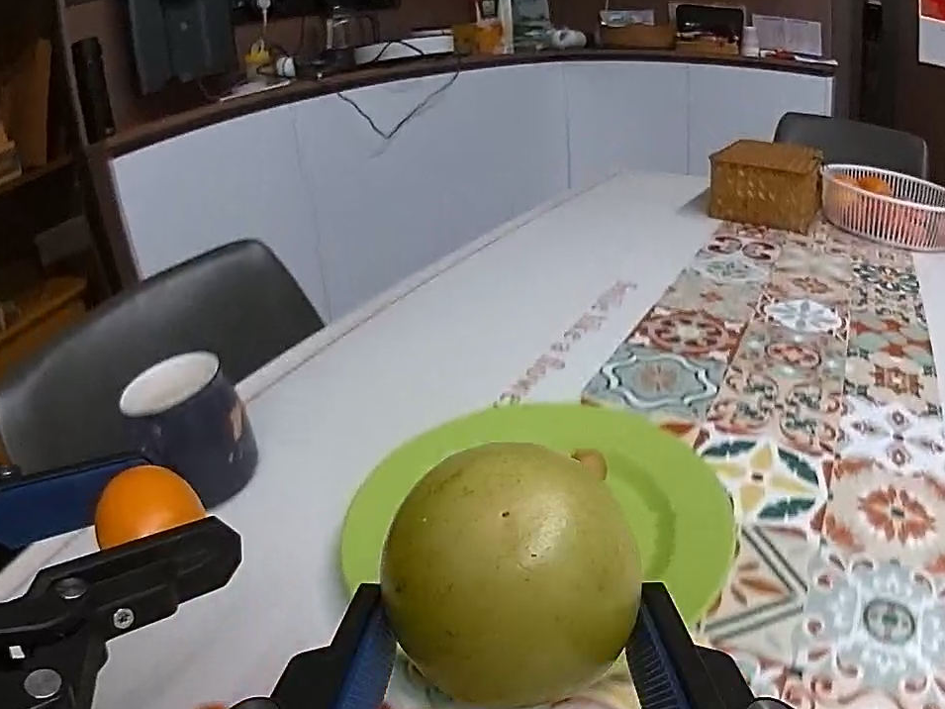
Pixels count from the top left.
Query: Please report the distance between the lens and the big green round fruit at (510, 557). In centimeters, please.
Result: 8.9 centimeters
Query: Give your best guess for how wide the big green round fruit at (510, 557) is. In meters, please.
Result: 0.042 meters
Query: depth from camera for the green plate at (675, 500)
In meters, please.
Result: 0.348 meters
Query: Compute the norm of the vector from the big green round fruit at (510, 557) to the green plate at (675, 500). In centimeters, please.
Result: 27.7 centimeters
